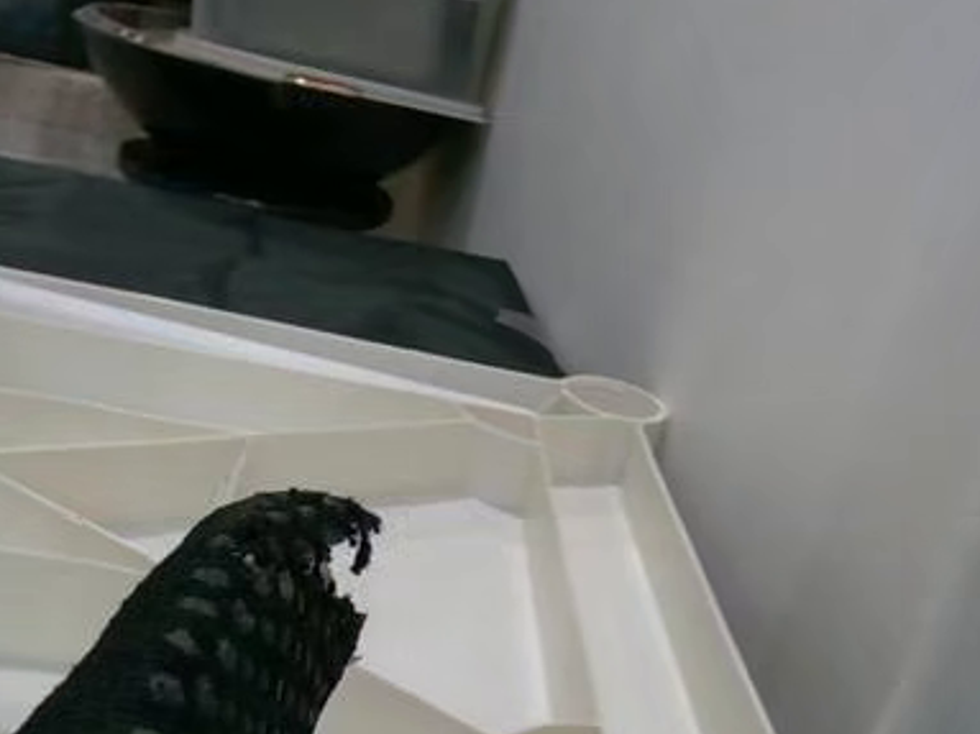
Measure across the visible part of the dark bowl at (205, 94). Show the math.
True span: about 28.7 cm
Endpoints: (87, 52), (403, 165)
Span in pixels = sqrt((403 - 87)^2 + (165 - 52)^2) = 336 px
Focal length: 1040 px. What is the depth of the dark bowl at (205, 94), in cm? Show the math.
Distance from the camera = focal length * true span / span in pixels = 1040 * 28.7 / 336 = 88.8 cm
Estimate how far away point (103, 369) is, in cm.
42.6
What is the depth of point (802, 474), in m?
0.406
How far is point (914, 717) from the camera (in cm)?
19.3
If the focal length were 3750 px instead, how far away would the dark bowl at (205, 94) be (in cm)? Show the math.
Distance from the camera = focal length * true span / span in pixels = 3750 * 28.7 / 336 = 320.3 cm
